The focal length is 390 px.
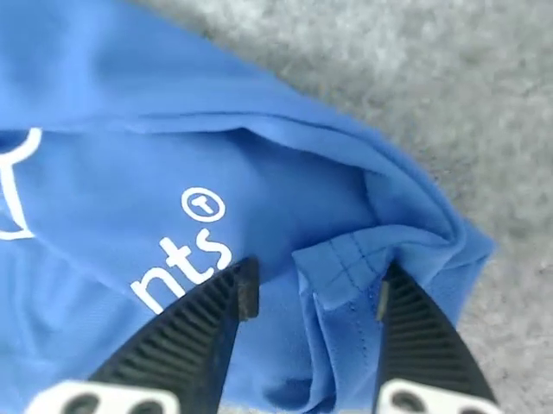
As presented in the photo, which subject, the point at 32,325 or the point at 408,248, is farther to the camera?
the point at 32,325

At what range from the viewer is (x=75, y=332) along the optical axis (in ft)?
0.458

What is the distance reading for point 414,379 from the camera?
81mm

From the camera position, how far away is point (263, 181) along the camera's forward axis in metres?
0.113

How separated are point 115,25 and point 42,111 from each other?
2.9 cm

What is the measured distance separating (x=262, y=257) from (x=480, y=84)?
0.262 ft

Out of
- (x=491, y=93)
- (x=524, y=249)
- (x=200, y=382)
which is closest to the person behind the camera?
(x=200, y=382)

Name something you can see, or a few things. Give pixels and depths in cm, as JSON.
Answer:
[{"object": "folded blue hem", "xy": [346, 267], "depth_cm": 11.7}]

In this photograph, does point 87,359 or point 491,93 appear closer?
point 491,93

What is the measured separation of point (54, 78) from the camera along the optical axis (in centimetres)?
9.8

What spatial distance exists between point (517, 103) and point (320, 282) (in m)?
0.075

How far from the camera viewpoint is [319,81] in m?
0.107

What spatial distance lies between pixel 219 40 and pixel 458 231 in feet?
0.275

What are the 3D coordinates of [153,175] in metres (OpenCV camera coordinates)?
(-0.038, -0.009, 0.114)

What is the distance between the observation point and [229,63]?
0.099 meters

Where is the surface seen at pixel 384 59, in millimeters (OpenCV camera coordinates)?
(27, -40, 104)

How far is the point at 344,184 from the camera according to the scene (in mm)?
113

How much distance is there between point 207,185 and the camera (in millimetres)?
114
